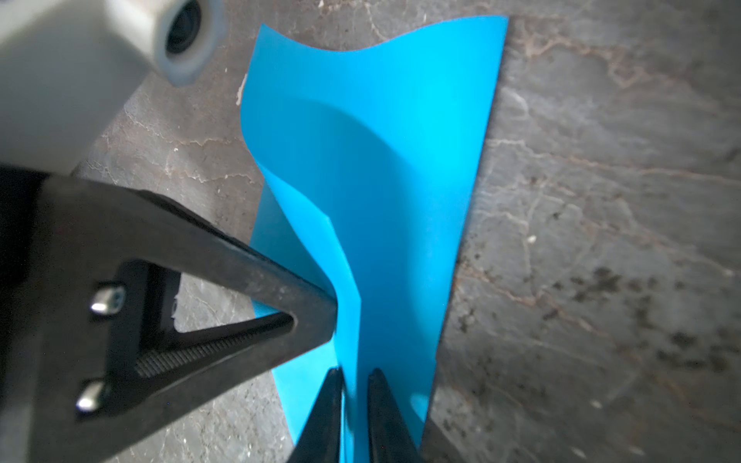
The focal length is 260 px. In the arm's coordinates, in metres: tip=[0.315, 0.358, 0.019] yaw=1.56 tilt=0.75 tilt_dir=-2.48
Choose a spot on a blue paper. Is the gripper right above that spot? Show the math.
Blue paper: at (364, 127)
Going straight down, the gripper lands at: (352, 380)
Offset right in the picture ≈ 0.006 m
Offset up in the picture ≈ 0.089 m
Picture right, in the arm's axes = (cos(yaw), sin(yaw)) = (cos(1.56), sin(1.56)) = (0.011, 1.000)
Picture up, in the arm's axes = (-sin(yaw), cos(yaw)) = (-1.000, 0.011)
Move = offset right * picture right + offset up * picture up = 0.006 * (0.011, 1.000) + 0.089 * (-1.000, 0.011) = (-0.089, 0.007) m
Goal = tip + move = (0.315, 0.358) + (-0.089, 0.007) = (0.226, 0.365) m
Distance to move = sqrt((-0.089)^2 + 0.007^2) = 0.089 m
Lined up (within 0.02 m)? 0.089 >= 0.02, so no
